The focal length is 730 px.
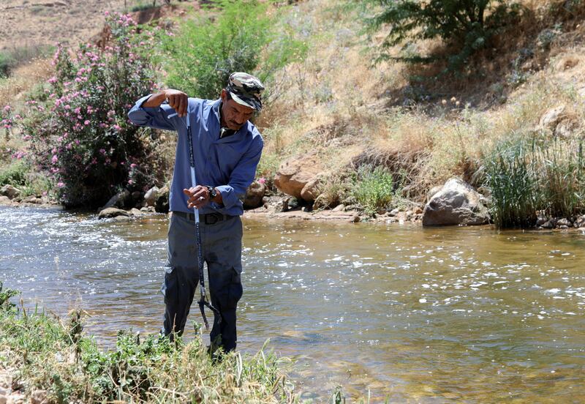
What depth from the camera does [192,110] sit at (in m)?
4.28

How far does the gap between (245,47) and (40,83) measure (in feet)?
34.1

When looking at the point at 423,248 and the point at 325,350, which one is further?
the point at 423,248

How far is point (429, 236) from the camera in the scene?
10109 millimetres

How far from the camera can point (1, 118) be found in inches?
869

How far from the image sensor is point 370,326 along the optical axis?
575 cm

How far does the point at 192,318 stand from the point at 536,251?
14.5 feet

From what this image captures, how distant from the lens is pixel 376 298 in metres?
6.73

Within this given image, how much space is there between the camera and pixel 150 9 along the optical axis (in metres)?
37.8

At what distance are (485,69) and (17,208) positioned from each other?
10710 mm

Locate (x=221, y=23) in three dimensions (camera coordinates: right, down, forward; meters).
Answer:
(-1.60, -4.03, 16.48)

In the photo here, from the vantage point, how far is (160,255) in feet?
31.0

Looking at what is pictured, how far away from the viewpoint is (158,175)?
1584 centimetres

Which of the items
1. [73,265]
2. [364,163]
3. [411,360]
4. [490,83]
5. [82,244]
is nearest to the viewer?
[411,360]

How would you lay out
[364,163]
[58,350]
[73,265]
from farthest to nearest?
[364,163]
[73,265]
[58,350]

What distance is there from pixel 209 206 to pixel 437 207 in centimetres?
745

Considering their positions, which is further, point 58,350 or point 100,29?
point 100,29

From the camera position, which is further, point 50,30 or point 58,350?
point 50,30

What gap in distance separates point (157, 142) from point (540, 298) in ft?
36.4

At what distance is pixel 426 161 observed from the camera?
12.5m

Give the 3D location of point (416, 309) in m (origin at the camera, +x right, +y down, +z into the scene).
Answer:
(1.06, 0.92, 6.23)

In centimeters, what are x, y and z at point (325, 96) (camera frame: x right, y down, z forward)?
(80, -259, 1800)

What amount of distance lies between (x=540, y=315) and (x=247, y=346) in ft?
7.94
